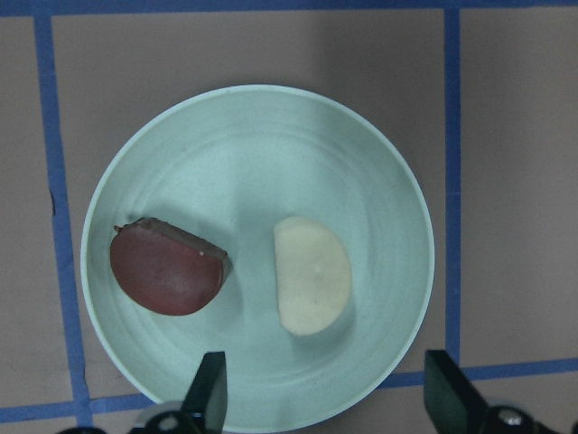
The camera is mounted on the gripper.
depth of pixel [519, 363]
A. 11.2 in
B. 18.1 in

A

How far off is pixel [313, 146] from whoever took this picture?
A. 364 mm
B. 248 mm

B

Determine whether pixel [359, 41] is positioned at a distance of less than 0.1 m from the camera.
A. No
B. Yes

A

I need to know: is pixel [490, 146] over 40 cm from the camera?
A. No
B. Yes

A

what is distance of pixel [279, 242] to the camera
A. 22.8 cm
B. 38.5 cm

A

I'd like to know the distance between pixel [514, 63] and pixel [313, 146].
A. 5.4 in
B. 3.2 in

A

